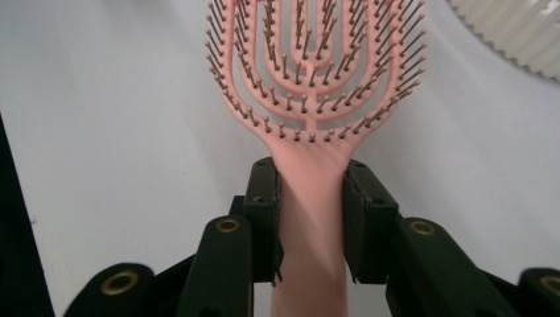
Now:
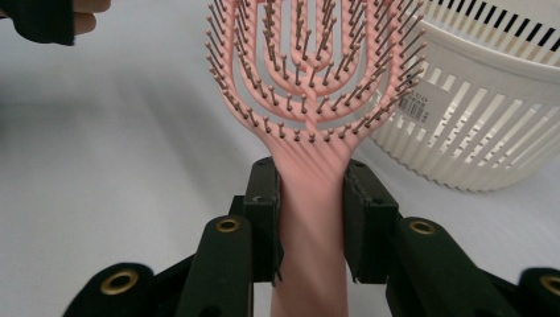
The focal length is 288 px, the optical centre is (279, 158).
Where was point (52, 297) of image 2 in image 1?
[85, 165]
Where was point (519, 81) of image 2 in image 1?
out of view
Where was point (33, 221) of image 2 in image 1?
[52, 86]
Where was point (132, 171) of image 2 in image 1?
[151, 34]
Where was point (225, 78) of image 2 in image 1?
moved
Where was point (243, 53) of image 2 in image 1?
moved
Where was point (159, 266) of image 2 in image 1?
[189, 143]
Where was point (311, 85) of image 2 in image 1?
moved
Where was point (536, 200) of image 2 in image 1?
out of view
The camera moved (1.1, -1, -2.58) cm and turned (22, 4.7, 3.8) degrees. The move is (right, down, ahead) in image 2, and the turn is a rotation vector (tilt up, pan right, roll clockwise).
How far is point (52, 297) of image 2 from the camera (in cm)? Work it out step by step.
In image 1: (85, 165)
Lens distortion: small
Corrected for the turn = (85, 165) rotated by (-22, -4.7, -3.8) degrees = (31, 304)
Disparity in x = 31 - 52 = -21 px
Pixels from centre = 31 - 279 = -248 px
Depth = (focal length * move right - pixels from centre * move ahead) / disparity = (288 * 1.1 - (-248) * (-2.58)) / (-21) = (316.8 - 639.84) / (-21) = -323.04 / (-21) = 15.4 cm
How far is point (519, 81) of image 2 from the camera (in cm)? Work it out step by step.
In image 1: out of view, so can't triangulate
Estimated depth: about 13.1 cm
